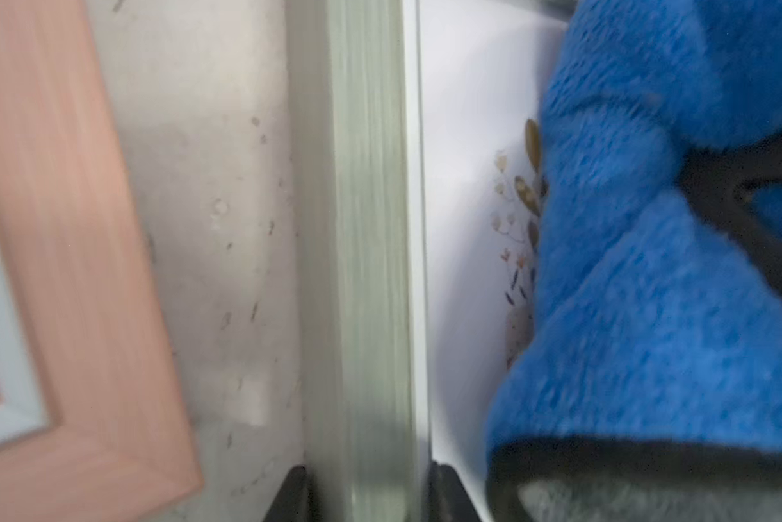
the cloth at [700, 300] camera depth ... 8 centimeters
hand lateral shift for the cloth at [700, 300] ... right 6 centimeters
